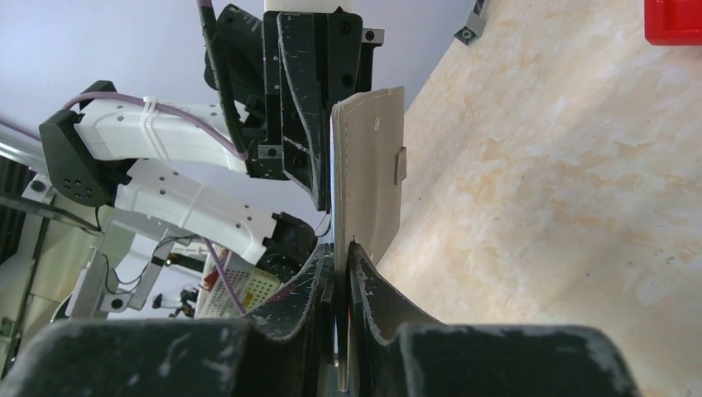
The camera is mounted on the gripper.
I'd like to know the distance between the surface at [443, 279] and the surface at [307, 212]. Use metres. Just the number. 0.541
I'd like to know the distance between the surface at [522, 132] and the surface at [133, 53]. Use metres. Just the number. 0.686
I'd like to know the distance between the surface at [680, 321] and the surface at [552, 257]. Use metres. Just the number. 0.087
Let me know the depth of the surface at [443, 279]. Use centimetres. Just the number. 36.7
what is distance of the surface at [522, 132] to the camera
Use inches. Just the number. 13.9
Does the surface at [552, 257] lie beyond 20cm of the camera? yes
